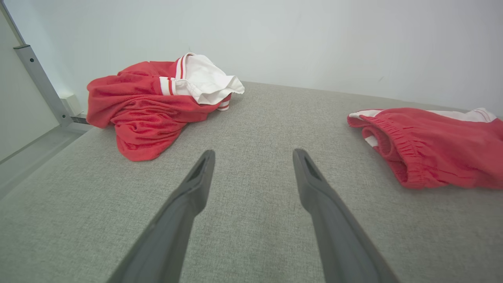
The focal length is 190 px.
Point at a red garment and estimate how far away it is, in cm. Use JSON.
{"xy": [149, 115], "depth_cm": 22.5}
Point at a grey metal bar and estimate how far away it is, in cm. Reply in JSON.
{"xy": [56, 103], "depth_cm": 68.0}
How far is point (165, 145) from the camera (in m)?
0.233
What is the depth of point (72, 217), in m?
0.178
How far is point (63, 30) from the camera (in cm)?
59.9
